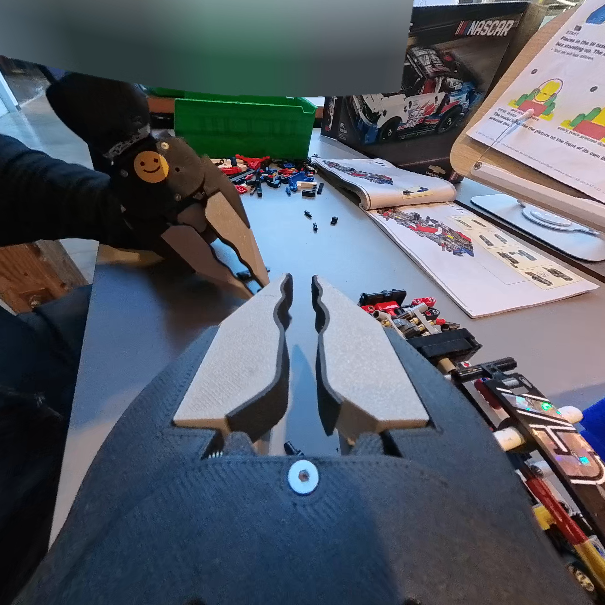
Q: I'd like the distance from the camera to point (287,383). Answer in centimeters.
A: 8.2 centimeters
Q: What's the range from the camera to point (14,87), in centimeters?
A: 389.6 centimeters
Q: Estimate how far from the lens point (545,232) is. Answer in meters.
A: 0.420 meters
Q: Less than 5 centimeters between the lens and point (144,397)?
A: no
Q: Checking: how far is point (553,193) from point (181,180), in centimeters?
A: 45.7 centimeters
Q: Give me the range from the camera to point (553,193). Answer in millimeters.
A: 339 millimeters
